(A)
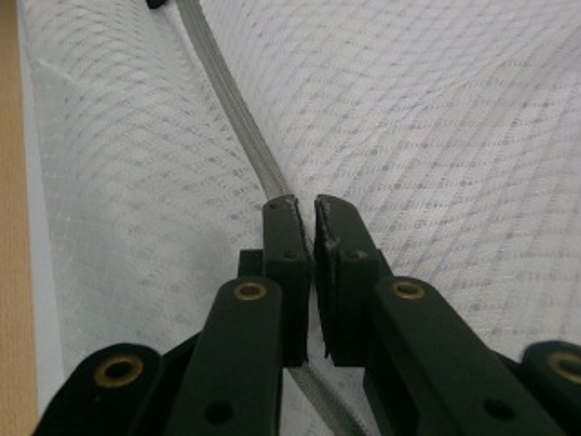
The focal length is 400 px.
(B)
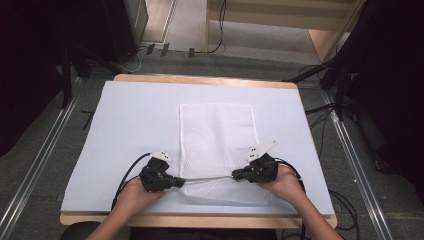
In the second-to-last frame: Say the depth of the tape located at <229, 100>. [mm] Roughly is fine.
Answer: Estimated at 161 mm.
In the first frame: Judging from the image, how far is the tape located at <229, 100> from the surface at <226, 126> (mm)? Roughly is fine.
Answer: Around 15 mm.
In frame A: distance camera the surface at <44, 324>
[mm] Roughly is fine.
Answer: I'd estimate 161 mm.
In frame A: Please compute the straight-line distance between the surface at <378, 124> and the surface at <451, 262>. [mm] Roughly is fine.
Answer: roughly 55 mm
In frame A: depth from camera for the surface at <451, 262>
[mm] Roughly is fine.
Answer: It's about 116 mm away.
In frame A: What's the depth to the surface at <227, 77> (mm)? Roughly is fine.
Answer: The surface at <227, 77> sits about 165 mm away.
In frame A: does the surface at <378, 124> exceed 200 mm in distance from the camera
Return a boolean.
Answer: False
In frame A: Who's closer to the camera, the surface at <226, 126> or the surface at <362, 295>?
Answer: Should be the surface at <362, 295>.
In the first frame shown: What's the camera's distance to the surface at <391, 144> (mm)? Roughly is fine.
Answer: Its depth is about 136 mm.
